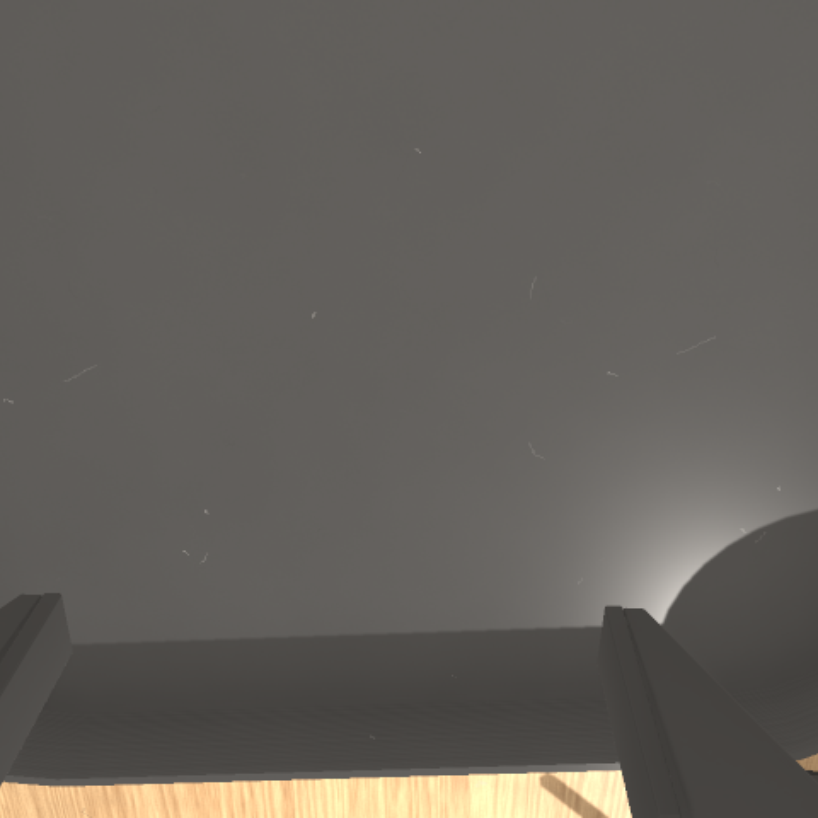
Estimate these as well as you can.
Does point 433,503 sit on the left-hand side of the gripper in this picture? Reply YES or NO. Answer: NO.
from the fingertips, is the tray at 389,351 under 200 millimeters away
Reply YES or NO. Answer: YES.
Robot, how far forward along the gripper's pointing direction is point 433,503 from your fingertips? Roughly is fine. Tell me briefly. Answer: Point 433,503: 114 millimeters.
